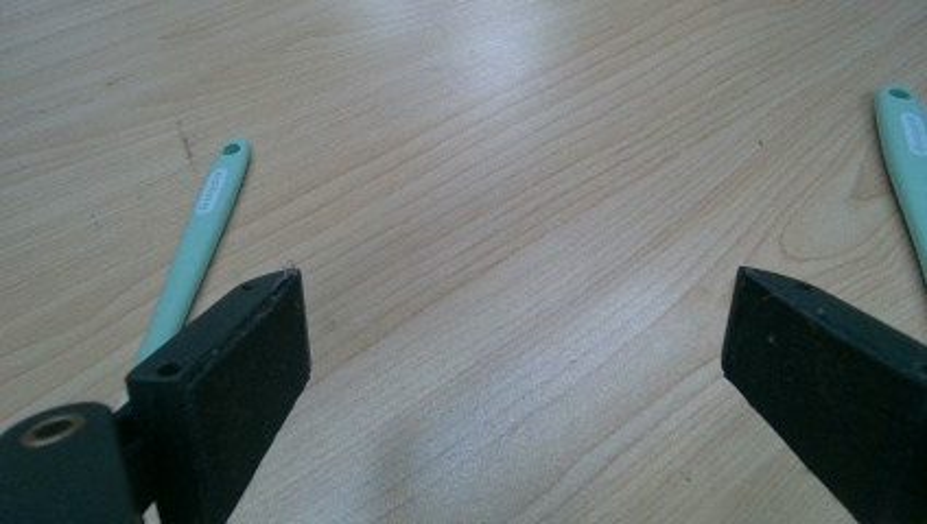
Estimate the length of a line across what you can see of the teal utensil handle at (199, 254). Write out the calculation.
True span ≈ 1.3 cm
Edges: (179, 245), (211, 259)
Span in the image = √((211 − 179)² + (259 − 245)²) = 35 px
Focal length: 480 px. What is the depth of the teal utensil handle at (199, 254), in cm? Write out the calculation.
Distance = focal length × true span / span in the image = 480 × 1.3 / 35 = 17.8 cm
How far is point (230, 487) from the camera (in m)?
0.07
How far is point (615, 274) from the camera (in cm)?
16.4
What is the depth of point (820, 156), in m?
0.19
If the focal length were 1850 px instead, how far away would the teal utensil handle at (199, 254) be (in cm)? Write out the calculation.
Distance = focal length × true span / span in the image = 1850 × 1.3 / 35 = 68.7 cm
